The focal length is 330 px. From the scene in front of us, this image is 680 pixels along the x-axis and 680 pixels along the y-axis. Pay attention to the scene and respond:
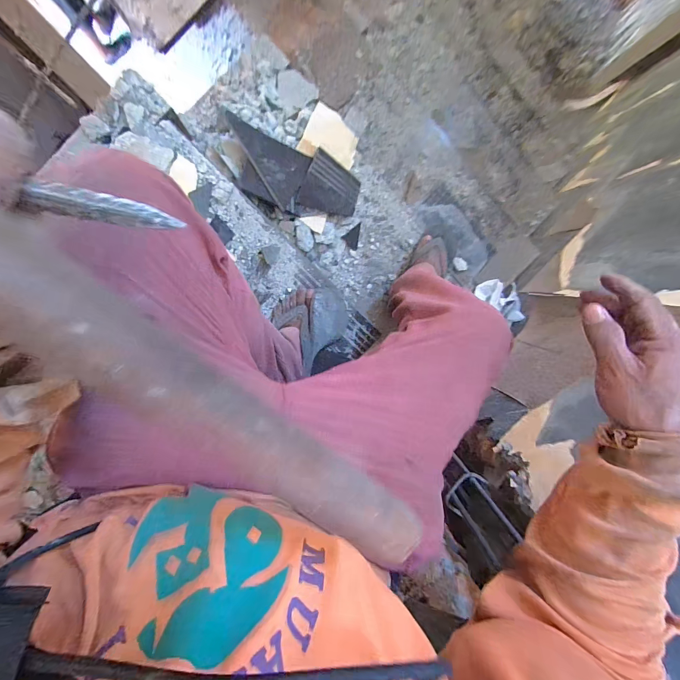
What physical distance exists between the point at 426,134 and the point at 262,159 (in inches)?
22.92

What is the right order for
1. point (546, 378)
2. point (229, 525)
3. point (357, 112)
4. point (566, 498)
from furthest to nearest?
1. point (357, 112)
2. point (546, 378)
3. point (566, 498)
4. point (229, 525)

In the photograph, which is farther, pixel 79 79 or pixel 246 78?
pixel 79 79

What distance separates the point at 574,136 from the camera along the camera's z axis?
1.428 metres

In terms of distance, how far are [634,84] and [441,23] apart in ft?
2.846

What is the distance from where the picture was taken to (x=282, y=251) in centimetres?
62.2

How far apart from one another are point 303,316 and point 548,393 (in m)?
0.488

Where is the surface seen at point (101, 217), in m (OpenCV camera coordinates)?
(-0.108, -0.055, 0.147)

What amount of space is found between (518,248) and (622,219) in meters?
0.353

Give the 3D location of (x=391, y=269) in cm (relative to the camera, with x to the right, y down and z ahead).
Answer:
(13.3, -18.2, 83.6)

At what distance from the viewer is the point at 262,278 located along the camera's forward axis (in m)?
0.633

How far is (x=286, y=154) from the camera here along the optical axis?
2.146 feet

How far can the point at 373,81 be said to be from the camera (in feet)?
2.975

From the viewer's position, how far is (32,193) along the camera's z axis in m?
0.126

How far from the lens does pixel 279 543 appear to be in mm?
250

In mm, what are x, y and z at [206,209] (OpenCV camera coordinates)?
(-240, -234, 584)

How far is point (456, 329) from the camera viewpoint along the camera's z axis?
0.366 m

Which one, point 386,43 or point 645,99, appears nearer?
point 386,43

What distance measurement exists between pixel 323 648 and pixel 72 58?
1.819 metres

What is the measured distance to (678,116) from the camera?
971mm

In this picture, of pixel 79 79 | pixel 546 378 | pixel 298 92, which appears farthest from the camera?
pixel 79 79

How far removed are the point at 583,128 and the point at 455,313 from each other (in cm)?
165.6

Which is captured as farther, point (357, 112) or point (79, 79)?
point (79, 79)
